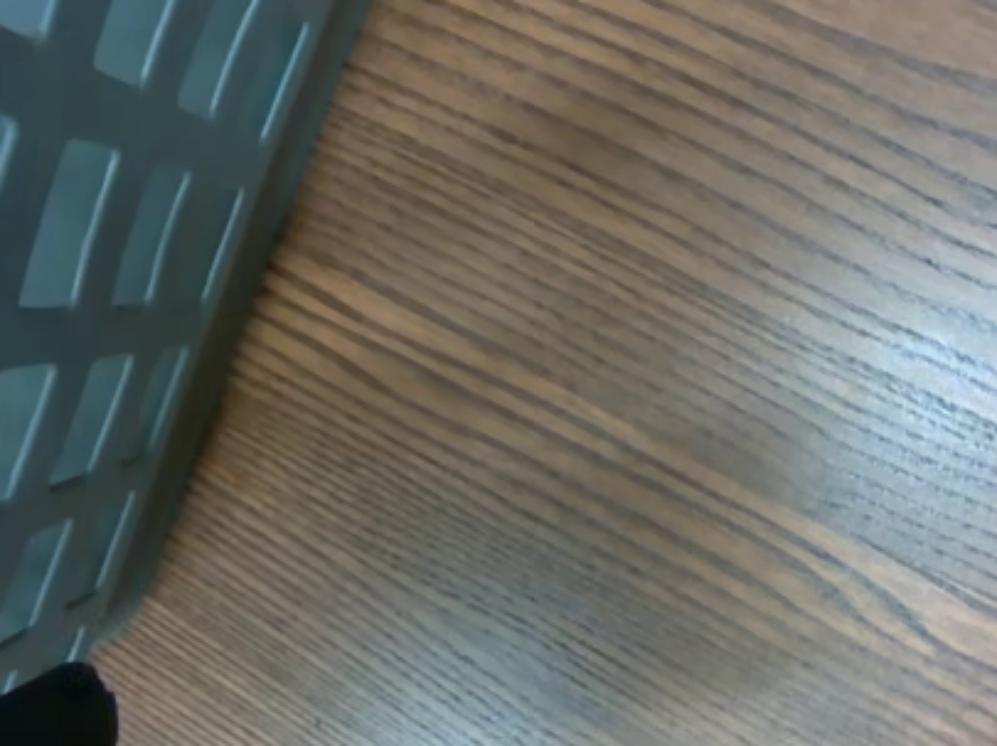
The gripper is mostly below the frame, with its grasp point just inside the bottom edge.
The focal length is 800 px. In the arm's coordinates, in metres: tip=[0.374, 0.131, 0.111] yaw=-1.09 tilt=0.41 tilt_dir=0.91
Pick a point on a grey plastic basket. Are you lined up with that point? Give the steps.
Grey plastic basket: at (28, 141)
Where the gripper would land: (613, 521)
Error right in the image ~ -0.073 m
Error up in the image ~ 0.071 m
Image right, in the arm's axes = (cos(yaw), sin(yaw)) = (cos(-1.09), sin(-1.09)) = (0.462, -0.887)
Image up, in the arm's axes = (-sin(yaw), cos(yaw)) = (0.887, 0.462)
Move = error right * image right + error up * image up = -0.073 * (0.462, -0.887) + 0.071 * (0.887, 0.462) = (0.029, 0.098) m
Goal = tip + move = (0.374, 0.131) + (0.029, 0.098) = (0.403, 0.229) m
Length of the move = sqrt(0.029**2 + 0.098**2) = 0.102 m
Lined up (within 0.02 m)? 0.102 >= 0.02, so no
